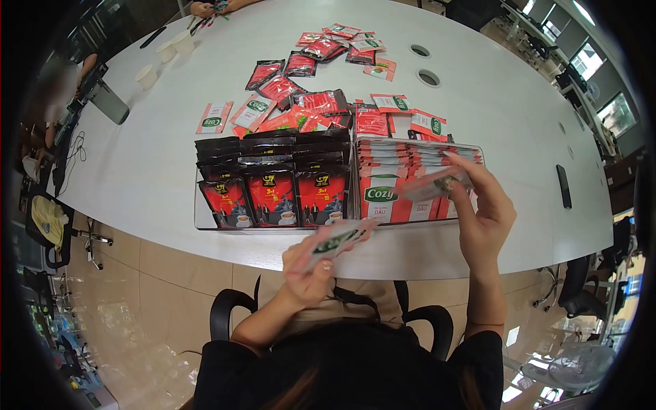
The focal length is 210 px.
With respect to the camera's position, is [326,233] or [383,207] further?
[383,207]

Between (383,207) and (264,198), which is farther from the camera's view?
(383,207)

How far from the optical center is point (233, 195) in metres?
0.241

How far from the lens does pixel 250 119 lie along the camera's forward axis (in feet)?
1.068

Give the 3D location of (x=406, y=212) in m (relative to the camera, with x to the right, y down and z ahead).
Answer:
(0.107, 0.013, 0.288)

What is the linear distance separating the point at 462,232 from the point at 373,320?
0.335m

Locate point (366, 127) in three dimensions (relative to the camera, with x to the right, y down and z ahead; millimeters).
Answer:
(58, -126, 328)

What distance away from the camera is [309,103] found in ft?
1.098

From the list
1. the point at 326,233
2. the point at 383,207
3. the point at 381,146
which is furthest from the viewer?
the point at 383,207

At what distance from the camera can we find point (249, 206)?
25.5 cm

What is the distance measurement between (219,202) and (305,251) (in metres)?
0.167

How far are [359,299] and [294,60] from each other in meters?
0.544

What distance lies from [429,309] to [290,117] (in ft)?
1.916

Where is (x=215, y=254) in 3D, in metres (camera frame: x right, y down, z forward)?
(-0.177, 0.076, 0.276)

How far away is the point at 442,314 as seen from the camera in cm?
44.5

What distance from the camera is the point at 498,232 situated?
149mm

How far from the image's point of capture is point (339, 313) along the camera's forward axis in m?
0.396

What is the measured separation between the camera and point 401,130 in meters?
0.343

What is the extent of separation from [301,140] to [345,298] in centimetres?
36.0

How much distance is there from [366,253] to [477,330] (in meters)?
0.239

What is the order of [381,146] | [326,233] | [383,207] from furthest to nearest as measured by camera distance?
[383,207] → [381,146] → [326,233]

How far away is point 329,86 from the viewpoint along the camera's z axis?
14.18 inches
